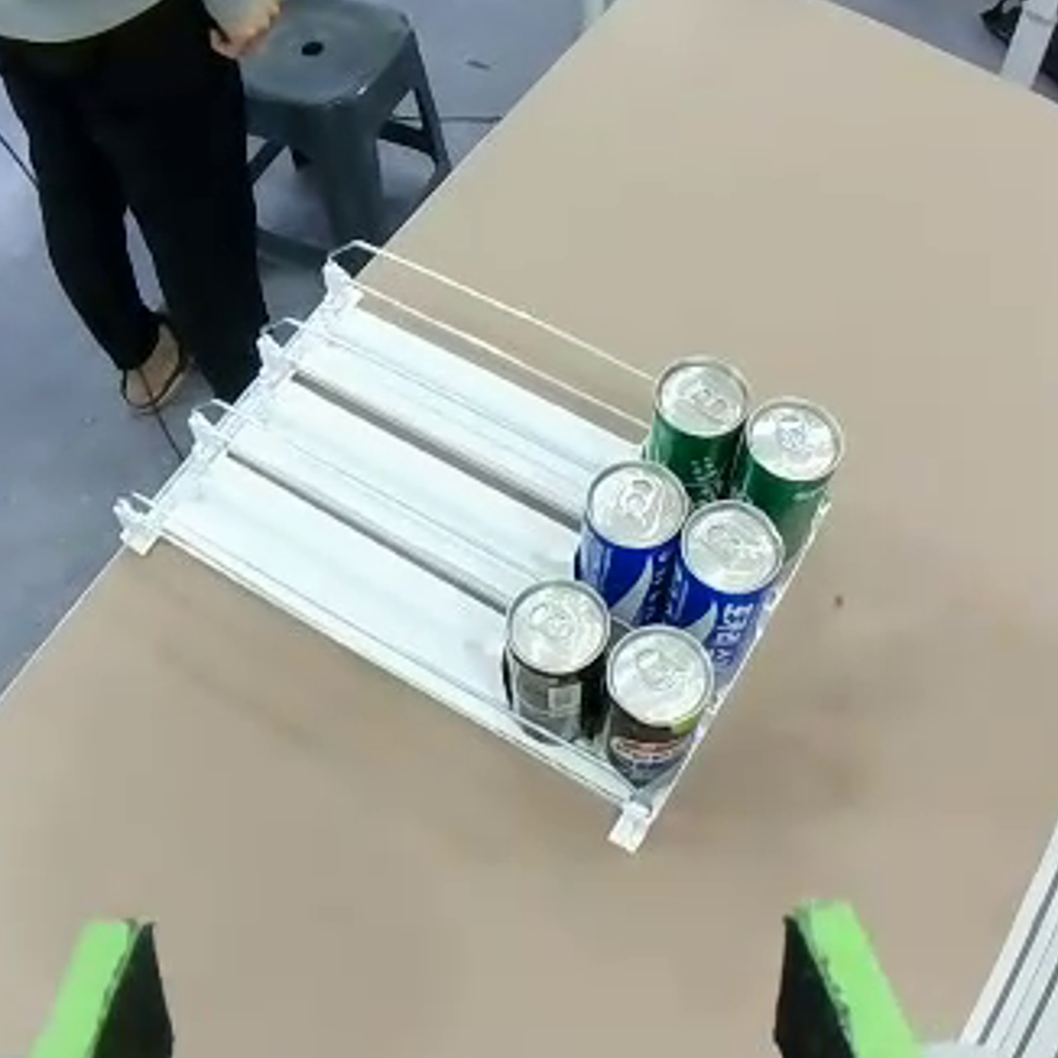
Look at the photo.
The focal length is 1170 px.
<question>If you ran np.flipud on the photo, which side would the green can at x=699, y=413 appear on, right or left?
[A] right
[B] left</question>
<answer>A</answer>
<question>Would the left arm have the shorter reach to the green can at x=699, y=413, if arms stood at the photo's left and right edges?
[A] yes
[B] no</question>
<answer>B</answer>
